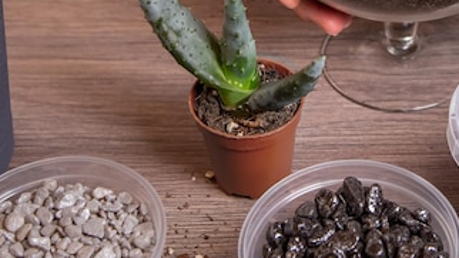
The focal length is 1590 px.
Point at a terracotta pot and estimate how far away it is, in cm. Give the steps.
Location: (248, 151)
Edges: (188, 109), (290, 170)
Size in the image = √((290 − 188)² + (170 − 109)²) = 119 px
Real size ≈ 6.6 cm
Depth = focal length × real size / size in the image = 1590 × 6.6 / 119 = 88.2 cm
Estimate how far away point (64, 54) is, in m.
1.000
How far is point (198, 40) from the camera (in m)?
0.871
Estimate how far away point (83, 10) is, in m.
1.034
